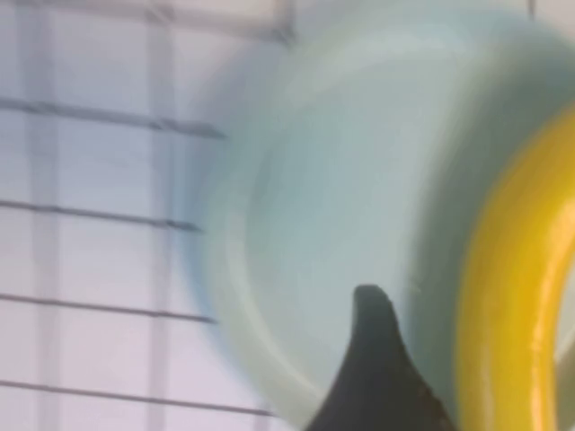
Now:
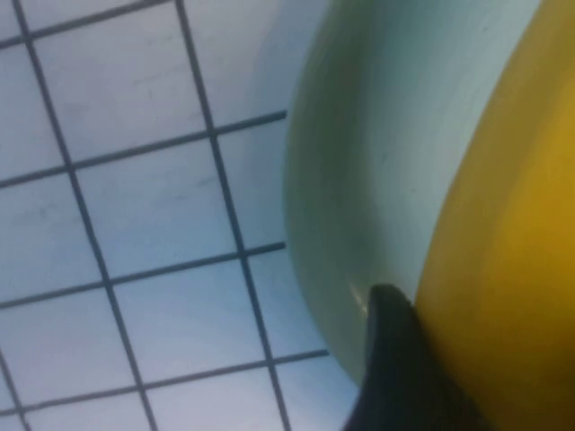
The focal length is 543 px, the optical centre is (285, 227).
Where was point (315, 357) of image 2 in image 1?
[205, 324]
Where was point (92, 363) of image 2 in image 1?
[28, 274]
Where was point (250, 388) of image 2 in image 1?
[147, 333]
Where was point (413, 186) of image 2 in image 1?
[316, 223]
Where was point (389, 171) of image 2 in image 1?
[304, 207]
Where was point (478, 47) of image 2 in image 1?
[384, 149]
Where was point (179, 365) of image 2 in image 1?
[98, 297]
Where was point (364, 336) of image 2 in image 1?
on the gripper
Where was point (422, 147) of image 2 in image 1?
[330, 199]
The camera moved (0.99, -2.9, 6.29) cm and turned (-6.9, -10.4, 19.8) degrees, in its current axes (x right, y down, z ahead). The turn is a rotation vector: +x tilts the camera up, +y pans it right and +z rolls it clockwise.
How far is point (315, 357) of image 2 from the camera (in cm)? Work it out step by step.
Same point in image 1: (205, 324)
Lens distortion: small
Corrected for the turn = (205, 324) rotated by (6.9, 10.4, -19.8) degrees = (328, 262)
Parallax in y = 262 - 357 = -95 px
Pixels from centre = 262 - 227 = 35 px
Depth = (focal length × move down - pixels from centre × move ahead) / parallax = (543 × (-2.9) - 35 × 6.29) / (-95) = (-1574.7 - 220.15) / (-95) = -1794.85 / (-95) = 18.9 cm
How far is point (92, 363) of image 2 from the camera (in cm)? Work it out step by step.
Same point in image 1: (28, 274)
Lens distortion: small
Corrected for the turn = (28, 274) rotated by (6.9, 10.4, -19.8) degrees = (158, 271)
Parallax in y = 271 - 363 = -92 px
Pixels from centre = 271 - 227 = 44 px
Depth = (focal length × move down - pixels from centre × move ahead) / parallax = (543 × (-2.9) - 44 × 6.29) / (-92) = (-1574.7 - 276.76) / (-92) = -1851.46 / (-92) = 20.1 cm
